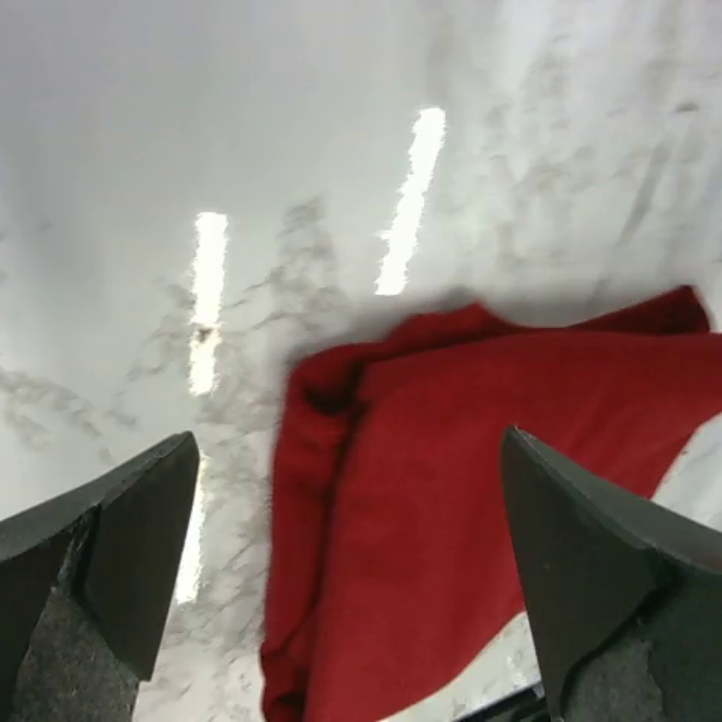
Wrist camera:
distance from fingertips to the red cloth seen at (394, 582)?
approx. 5.4in
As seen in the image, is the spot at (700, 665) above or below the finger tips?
below
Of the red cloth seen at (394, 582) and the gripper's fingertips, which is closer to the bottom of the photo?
the red cloth seen at (394, 582)
